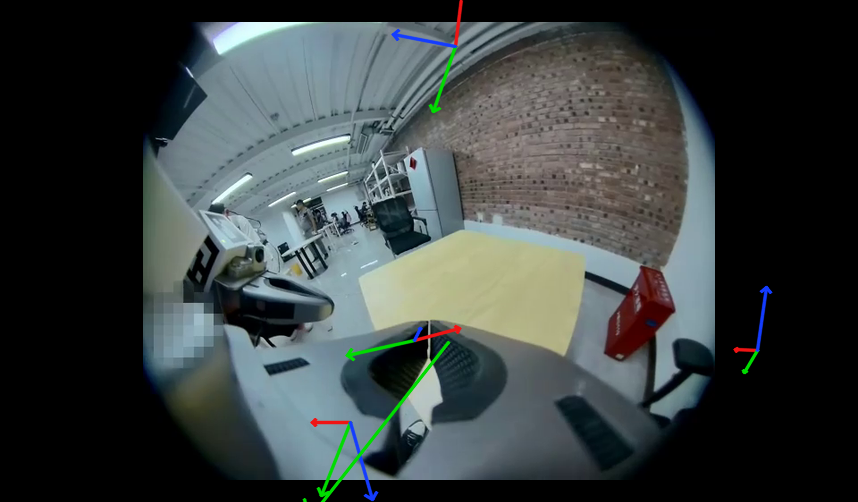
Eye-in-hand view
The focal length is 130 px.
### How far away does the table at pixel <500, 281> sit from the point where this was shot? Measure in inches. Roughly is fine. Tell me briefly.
Roughly 13 inches from the viewpoint.

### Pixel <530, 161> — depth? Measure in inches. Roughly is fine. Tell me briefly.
40 inches.

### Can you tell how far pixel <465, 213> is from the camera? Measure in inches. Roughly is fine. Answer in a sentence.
The depth is 82 inches.

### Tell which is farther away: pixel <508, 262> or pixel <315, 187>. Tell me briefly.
Farther: pixel <315, 187>

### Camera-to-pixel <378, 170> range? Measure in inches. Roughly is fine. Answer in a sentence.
It's 118 inches away.

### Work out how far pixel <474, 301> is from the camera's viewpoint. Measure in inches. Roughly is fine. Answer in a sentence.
The camera is 11 inches from pixel <474, 301>.

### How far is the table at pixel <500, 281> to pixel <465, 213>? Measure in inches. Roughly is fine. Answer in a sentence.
It's about 76 inches.

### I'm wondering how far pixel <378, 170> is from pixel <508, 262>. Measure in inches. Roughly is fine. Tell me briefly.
Just about 148 inches.

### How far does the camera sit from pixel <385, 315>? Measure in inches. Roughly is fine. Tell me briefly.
Close to 12 inches.

